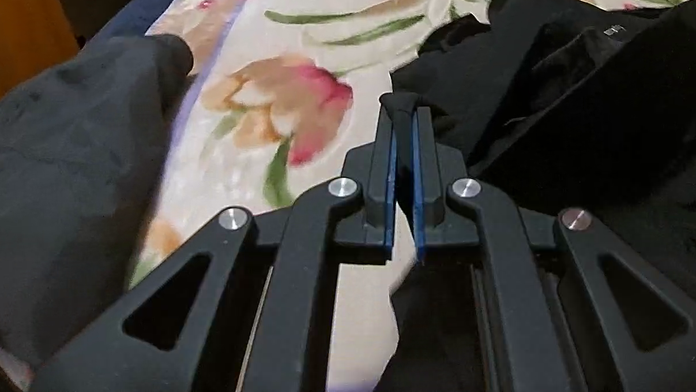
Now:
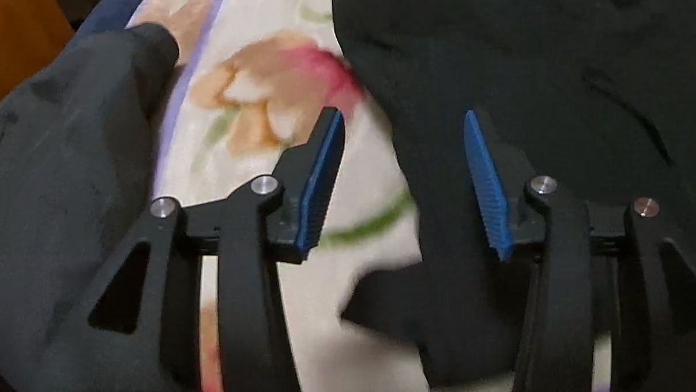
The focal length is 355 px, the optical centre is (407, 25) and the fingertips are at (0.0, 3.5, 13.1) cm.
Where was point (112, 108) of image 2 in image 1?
[138, 94]
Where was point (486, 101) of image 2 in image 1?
[460, 115]
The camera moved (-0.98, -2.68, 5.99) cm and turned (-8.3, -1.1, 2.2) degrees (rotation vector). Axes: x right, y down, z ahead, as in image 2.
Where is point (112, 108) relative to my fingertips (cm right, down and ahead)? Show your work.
Same point in image 1: (138, 94)
Lens distortion: large, but it mostly cancels out here
Corrected for the turn = (138, 94) rotated by (8.3, 1.1, -2.2) degrees = (155, 51)
Shift in y = 51 - 108 = -57 px
Pixels from centre = 51 - 25 = 26 px
Depth = (focal length * move down - pixels from centre * move ahead) / shift = (355 * (-2.68) - 26 * 5.99) / (-57) = (-951.4 - 155.74) / (-57) = -1107.14 / (-57) = 19.4 cm
Right of the camera ~ -22.4 cm
Down from the camera ~ 6.3 cm
Offset = (right, down, depth) - fingertips = (-22.4, 6.3, 19.4) - (0.0, 3.5, 13.1) = (-22.4, 2.8, 6.3) cm
Between the fingers? no
